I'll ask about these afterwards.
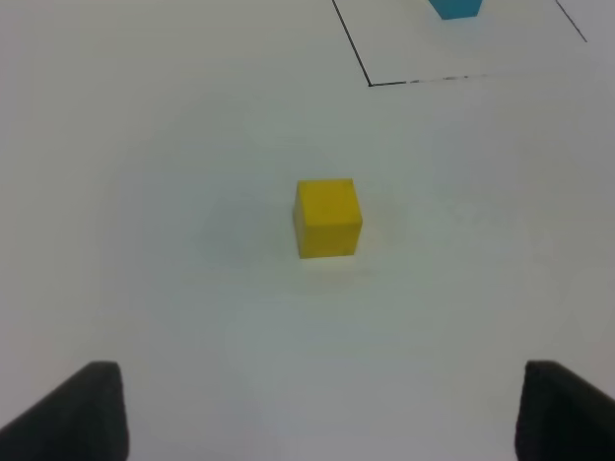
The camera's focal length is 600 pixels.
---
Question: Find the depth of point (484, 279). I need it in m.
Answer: 0.392 m

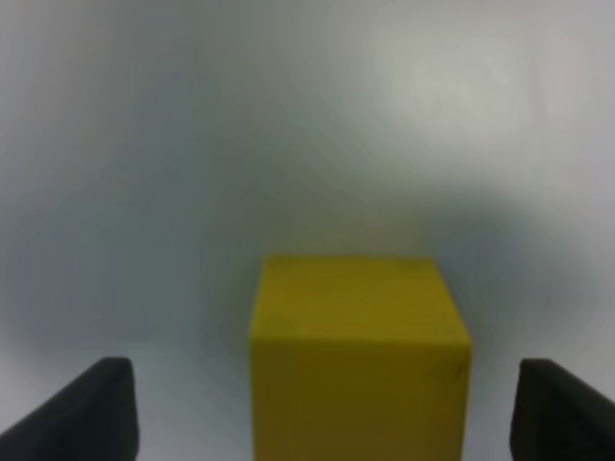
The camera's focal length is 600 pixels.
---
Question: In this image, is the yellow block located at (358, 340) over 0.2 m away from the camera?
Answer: no

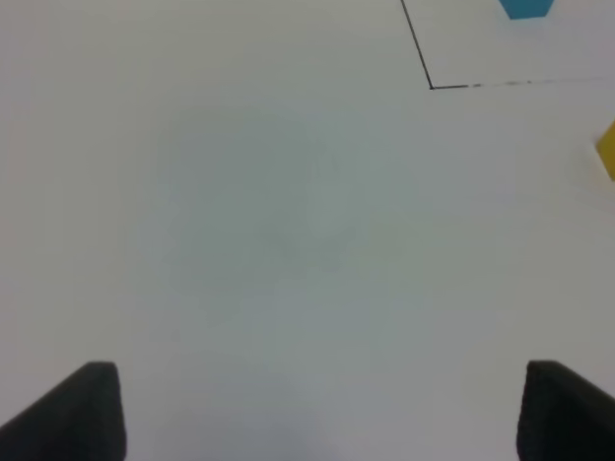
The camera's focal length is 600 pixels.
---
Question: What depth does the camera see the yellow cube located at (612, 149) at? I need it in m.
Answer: 0.460 m

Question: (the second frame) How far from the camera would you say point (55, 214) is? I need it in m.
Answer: 0.152 m

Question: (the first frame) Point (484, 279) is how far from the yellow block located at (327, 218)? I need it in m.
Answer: 0.112 m

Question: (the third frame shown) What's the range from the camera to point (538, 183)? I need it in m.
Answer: 0.462 m

